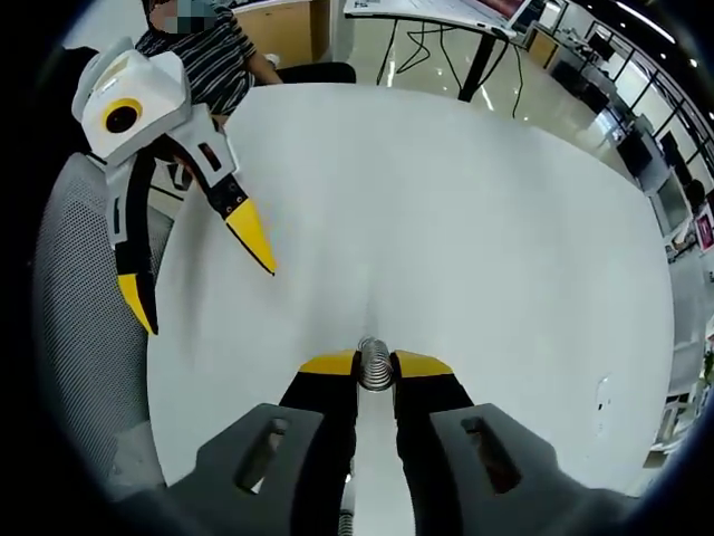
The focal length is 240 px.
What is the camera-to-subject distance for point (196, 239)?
21.3 cm

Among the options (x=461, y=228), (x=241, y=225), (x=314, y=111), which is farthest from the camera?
(x=314, y=111)

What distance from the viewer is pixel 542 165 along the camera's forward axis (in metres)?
0.284

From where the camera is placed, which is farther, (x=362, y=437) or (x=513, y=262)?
(x=513, y=262)

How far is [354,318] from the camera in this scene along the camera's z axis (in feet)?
0.651

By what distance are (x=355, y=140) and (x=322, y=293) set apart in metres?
0.195

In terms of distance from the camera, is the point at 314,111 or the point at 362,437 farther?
the point at 314,111

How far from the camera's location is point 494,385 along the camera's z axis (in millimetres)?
181

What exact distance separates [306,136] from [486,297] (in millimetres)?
288

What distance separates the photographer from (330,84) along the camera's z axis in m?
0.317

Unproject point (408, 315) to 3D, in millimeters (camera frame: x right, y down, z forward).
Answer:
(38, 51, 204)

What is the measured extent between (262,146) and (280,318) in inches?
8.72

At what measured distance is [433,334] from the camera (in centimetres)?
19.8

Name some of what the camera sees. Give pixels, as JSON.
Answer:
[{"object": "small spring", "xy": [376, 364]}]

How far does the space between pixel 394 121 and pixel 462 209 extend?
0.519ft

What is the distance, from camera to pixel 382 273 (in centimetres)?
21.6

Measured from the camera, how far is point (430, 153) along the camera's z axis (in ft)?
0.897

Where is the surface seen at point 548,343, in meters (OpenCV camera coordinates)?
(0.209, 0.098, 0.200)
